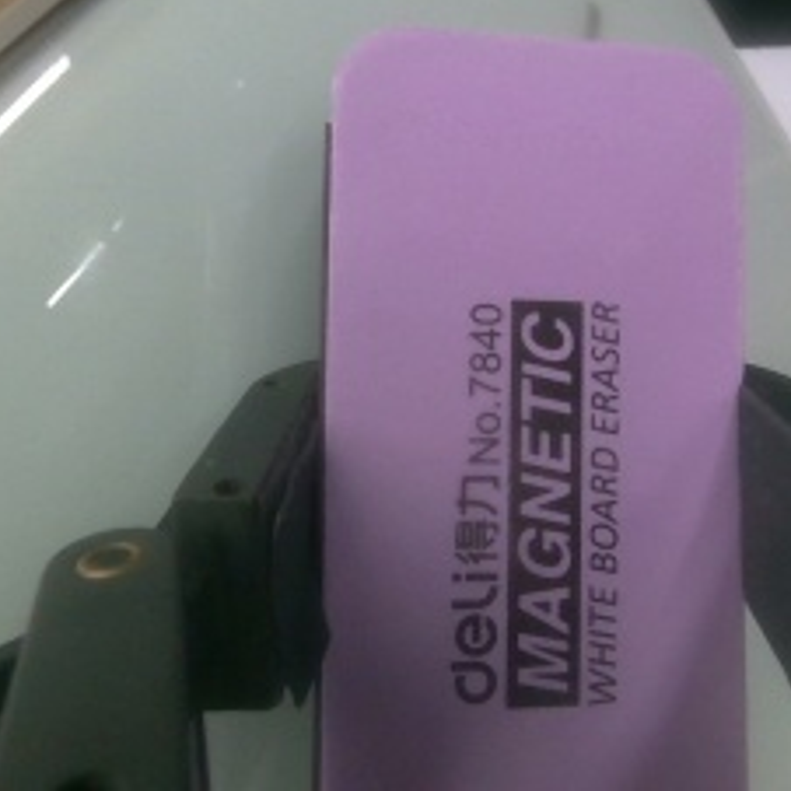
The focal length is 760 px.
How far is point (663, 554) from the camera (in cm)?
8.0
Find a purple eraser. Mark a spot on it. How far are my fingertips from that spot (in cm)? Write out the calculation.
Where the fingertips would meet: at (513, 421), depth ≈ 11.4 cm
Purple eraser: at (533, 330), depth ≈ 8.0 cm
Ahead = object depth - fingertip depth = 8.0 - 11.4 = -3.4 cm
Right of the fingertips ≈ -0.1 cm
Down from the fingertips ≈ -1.2 cm
Total distance = sqrt(ahead^2 + right^2 + down^2) = sqrt((-3.4)^2 + (-0.1)^2 + (-1.2)^2) = 3.6 cm
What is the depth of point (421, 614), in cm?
7.7
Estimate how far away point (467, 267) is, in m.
0.081
